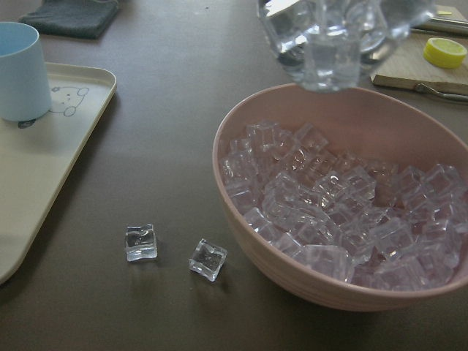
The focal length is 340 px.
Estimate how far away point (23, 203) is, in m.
0.30
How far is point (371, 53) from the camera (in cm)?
17.6
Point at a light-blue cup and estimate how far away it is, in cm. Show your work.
Position in the image: (25, 91)
Edges: (25, 25), (25, 121)
Span in pixels = 121 - 25 = 96 px
True span ≈ 9.9 cm
Depth = focal length * true span / span in pixels = 340 * 9.9 / 96 = 35.1 cm
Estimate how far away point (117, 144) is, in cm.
36.6
